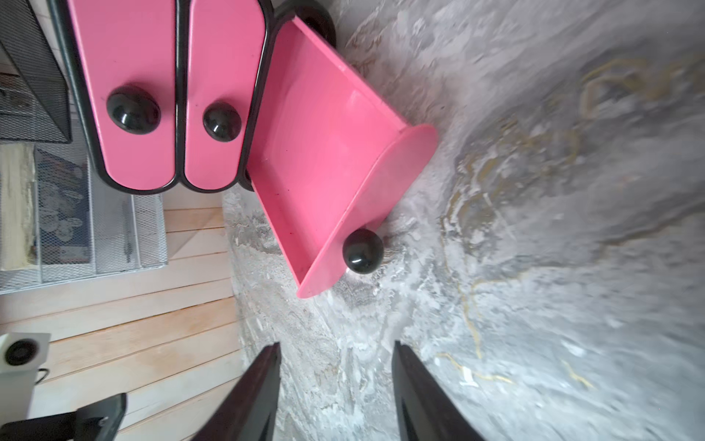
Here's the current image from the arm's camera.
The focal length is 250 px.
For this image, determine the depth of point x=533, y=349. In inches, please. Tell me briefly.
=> About 4.9 inches from the camera.
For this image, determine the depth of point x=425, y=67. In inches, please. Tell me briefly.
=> About 6.2 inches from the camera.
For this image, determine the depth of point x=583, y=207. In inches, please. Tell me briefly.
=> About 4.2 inches from the camera.
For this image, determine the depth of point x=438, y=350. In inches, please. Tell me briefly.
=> About 6.6 inches from the camera.
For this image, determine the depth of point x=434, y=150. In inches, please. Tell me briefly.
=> About 6.1 inches from the camera.
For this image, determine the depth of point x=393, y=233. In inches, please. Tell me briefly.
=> About 7.6 inches from the camera.
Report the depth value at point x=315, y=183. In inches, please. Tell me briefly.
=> That's 9.7 inches.
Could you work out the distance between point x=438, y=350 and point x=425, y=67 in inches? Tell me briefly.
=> Around 6.9 inches, point to point.
